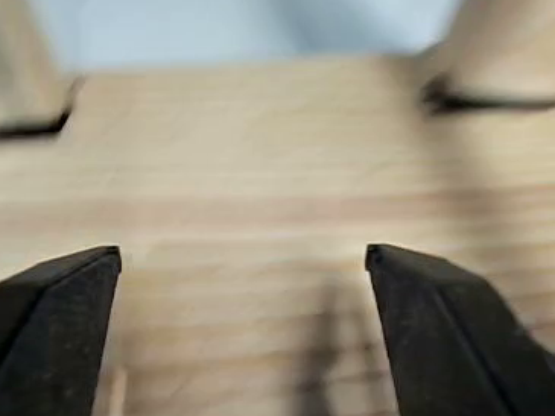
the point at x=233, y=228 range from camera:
13.0 cm
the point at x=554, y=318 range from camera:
11.7 cm
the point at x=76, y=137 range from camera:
15.0 cm
